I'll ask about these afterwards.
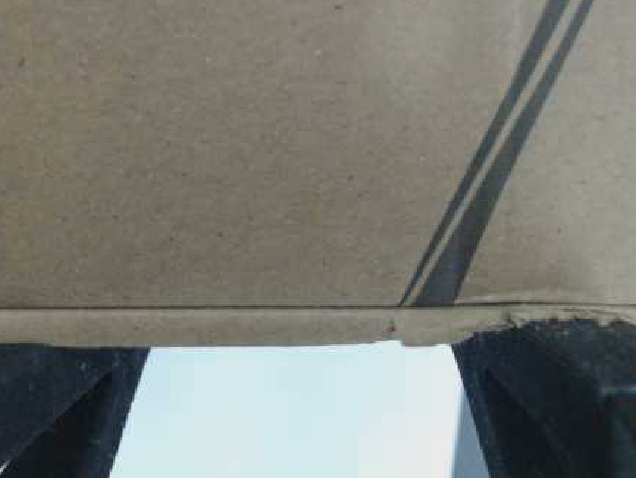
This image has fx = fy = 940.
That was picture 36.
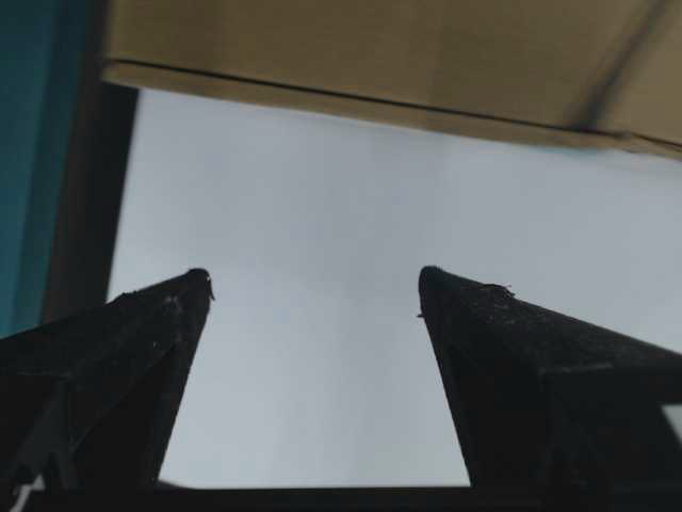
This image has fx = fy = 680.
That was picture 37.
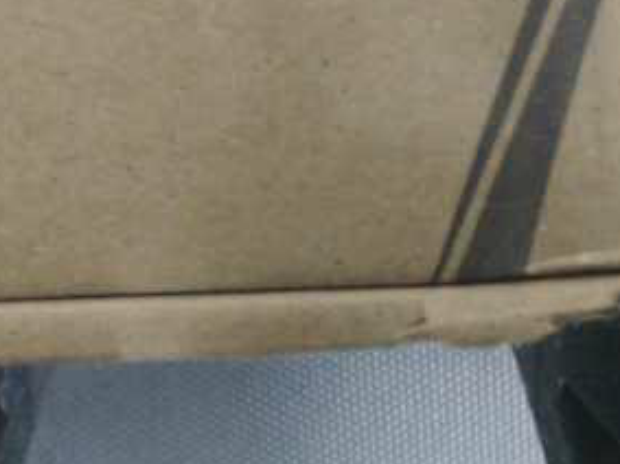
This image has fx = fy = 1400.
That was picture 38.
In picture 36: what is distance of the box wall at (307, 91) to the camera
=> 10.5 cm.
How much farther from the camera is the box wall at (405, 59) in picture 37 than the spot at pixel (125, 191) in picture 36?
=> 5.5 cm.
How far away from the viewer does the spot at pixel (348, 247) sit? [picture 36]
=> 11.2 cm.
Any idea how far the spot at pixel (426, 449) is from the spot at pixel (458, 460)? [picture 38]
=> 0.4 cm.
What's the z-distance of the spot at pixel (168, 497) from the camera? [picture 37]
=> 7.4 cm.
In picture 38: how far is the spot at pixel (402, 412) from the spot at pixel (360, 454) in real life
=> 0.6 cm.
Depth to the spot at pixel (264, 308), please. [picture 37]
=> 25.6 cm.
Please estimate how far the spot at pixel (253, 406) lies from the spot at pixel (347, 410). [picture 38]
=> 1.0 cm.
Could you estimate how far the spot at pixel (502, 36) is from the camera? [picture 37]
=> 15.6 cm.
